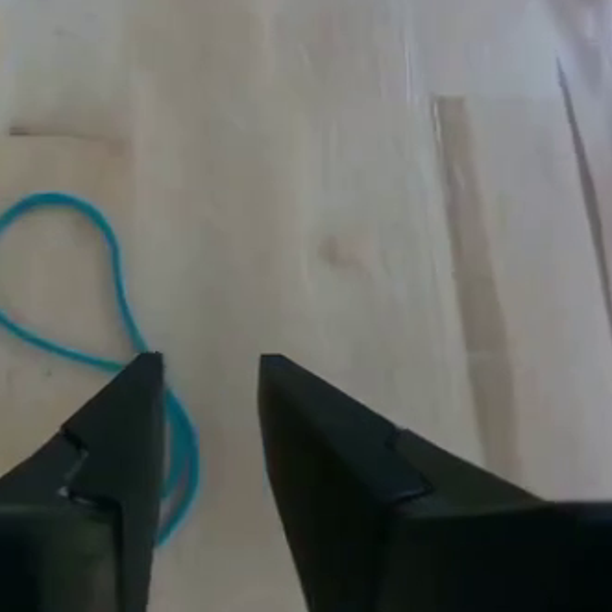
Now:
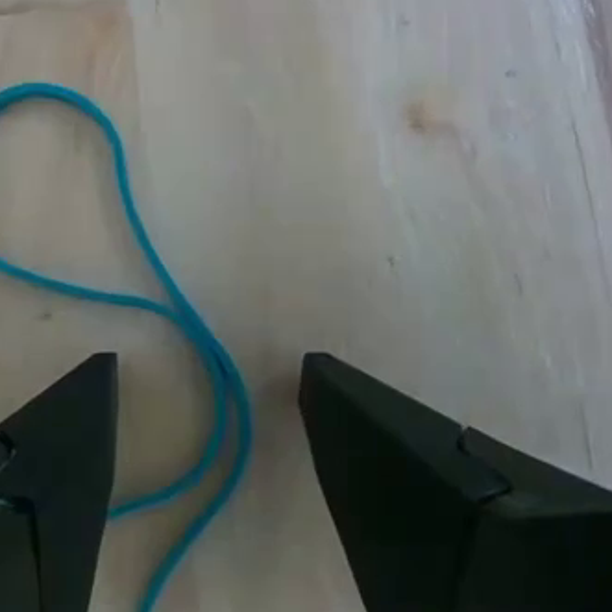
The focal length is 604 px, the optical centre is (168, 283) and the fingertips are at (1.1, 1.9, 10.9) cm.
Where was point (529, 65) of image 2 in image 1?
[407, 225]
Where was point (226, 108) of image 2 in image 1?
[198, 229]
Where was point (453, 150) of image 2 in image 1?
[355, 279]
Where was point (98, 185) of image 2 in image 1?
[97, 277]
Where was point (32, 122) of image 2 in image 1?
[50, 222]
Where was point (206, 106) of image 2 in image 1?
[183, 225]
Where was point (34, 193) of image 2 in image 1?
[47, 276]
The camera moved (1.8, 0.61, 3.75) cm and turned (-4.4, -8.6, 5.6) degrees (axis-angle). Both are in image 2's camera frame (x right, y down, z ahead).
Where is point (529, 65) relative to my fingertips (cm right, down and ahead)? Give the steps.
Match in image 1: (407, 225)
Lens distortion: small
With the camera's turn undone = (407, 225) rotated by (4.4, 8.6, -5.6) degrees = (513, 142)
Parallax in y = 142 − 65 = 77 px
Pixels from centre = 142 − 283 = -141 px
Depth = (focal length × move down − pixels from centre × move ahead) / parallax = (604 × 0.61 − (-141) × 3.75) / 77 = (368.44 − (-528.75)) / 77 = 897.19 / 77 = 11.7 cm
Right of the camera = (x − centre x) × depth / focal length = (529 − 168) × 11.7 / 604 = 7.0 cm
Down from the camera = (y − centre y) × depth / focal length = (65 − 283) × 11.7 / 604 = -4.2 cm
Offset = (right, down, depth) − fingertips = (7.0, -4.2, 11.7) − (1.1, 1.9, 10.9) = (5.9, -6.1, 0.8) cm
Between the fingers? no
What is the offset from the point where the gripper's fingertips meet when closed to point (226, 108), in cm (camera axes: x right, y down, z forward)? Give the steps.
Match in image 1: (198, 229)
Lens distortion: small
With the camera's turn undone = (198, 229) rotated by (4.4, 8.6, -5.6) degrees = (283, 173)
Parallax in y = 173 − 108 = 65 px
Pixels from centre = 173 − 283 = -110 px
Depth = (focal length × move down − pixels from centre × move ahead) / parallax = (604 × 0.61 − (-110) × 3.75) / 65 = (368.44 − (-412.5)) / 65 = 780.94 / 65 = 12.0 cm
Right of the camera = (x − centre x) × depth / focal length = (226 − 168) × 12.0 / 604 = 1.2 cm
Down from the camera = (y − centre y) × depth / focal length = (108 − 283) × 12.0 / 604 = -3.5 cm
Offset = (right, down, depth) − fingertips = (1.2, -3.5, 12.0) − (1.1, 1.9, 10.9) = (0.1, -5.4, 1.1) cm
Between the fingers? no
